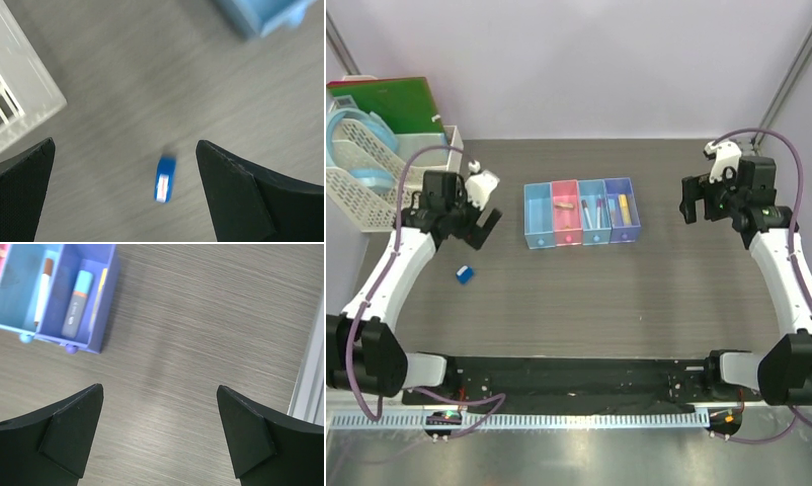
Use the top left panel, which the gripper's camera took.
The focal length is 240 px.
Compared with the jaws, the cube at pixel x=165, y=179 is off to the right.
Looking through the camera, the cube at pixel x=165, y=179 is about 258 mm away.
